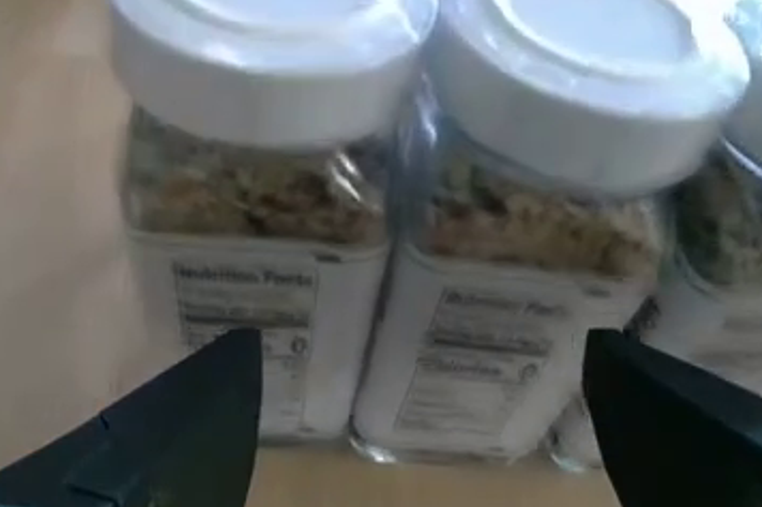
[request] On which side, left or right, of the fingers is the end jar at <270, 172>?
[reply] left
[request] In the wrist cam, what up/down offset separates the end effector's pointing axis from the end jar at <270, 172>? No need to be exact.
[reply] up by 30 mm
